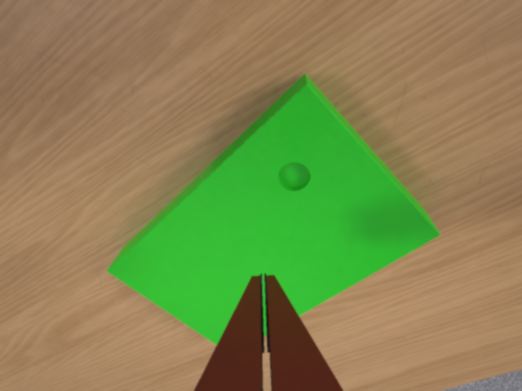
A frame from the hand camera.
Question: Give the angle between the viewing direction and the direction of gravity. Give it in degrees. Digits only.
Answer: 31

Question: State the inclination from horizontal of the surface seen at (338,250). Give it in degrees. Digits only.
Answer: 0

